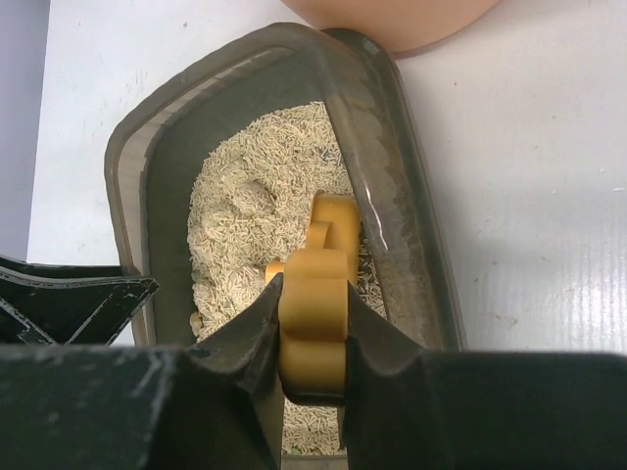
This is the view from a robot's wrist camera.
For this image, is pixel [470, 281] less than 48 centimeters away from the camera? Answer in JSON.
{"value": true}
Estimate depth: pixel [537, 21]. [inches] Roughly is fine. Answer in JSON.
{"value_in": 10}
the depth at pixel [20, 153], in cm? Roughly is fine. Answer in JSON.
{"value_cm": 66}
